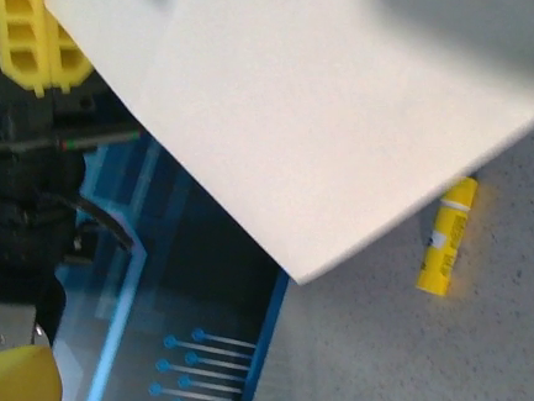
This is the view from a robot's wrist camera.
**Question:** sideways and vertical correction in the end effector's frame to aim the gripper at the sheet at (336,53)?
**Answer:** Move 10 mm to the right and 50 mm up.

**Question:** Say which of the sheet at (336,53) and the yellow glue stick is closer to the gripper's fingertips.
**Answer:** The sheet is the closer one.

